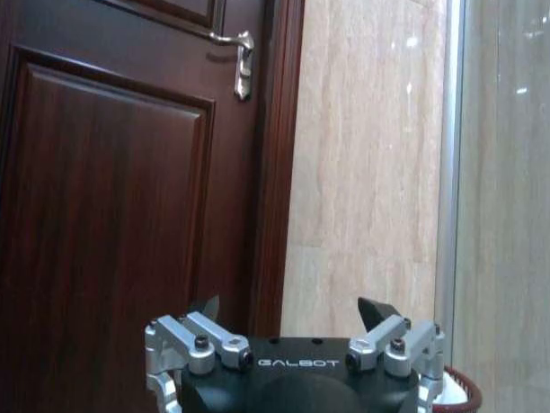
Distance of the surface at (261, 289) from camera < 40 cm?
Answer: No
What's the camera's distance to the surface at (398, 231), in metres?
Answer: 0.820 m
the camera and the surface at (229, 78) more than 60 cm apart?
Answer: Yes
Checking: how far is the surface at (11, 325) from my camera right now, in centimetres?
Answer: 60.4 cm
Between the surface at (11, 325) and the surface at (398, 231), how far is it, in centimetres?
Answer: 94.5 cm
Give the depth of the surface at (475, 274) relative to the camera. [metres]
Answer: 0.911 m
